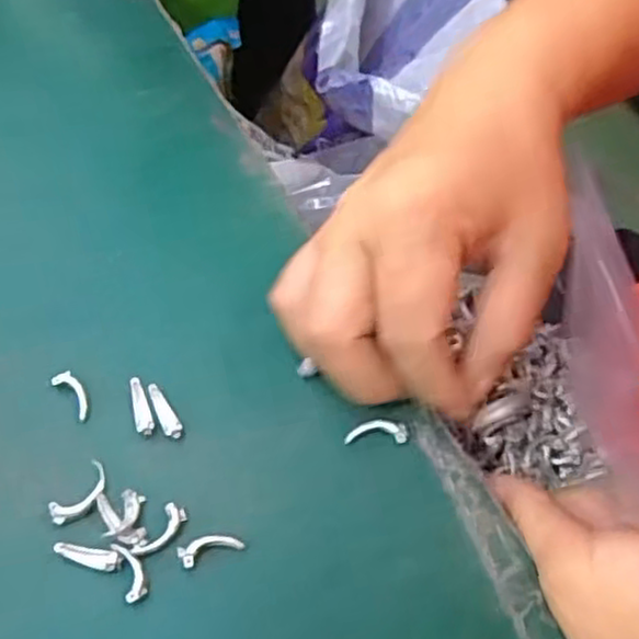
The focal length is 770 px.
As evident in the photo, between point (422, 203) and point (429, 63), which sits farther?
point (429, 63)

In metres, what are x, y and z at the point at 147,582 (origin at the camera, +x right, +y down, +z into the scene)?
(-0.053, 0.079, 0.233)

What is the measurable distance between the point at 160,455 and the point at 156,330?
50 millimetres

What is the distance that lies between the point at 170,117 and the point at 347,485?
188mm

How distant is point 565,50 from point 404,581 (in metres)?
0.19

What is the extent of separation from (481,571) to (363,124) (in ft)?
1.64

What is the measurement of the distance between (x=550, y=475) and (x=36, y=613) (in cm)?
20.9

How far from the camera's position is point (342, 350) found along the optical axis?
0.807 feet

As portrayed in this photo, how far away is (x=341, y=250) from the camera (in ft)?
0.82

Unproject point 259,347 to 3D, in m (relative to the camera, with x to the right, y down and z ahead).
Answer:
(-0.023, 0.010, 0.280)

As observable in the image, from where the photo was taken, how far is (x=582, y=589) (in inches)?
8.75

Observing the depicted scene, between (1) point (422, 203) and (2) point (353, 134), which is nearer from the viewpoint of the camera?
(1) point (422, 203)

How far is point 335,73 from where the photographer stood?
0.67 metres

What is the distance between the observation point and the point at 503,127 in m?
0.26

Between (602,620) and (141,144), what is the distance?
255 millimetres

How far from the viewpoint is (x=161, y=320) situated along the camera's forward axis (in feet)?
0.94

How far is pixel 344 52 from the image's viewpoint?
0.69m

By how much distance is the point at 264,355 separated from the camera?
0.913 feet

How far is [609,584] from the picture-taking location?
0.22 metres

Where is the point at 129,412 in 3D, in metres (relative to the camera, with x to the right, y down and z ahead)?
(-0.066, 0.032, 0.265)
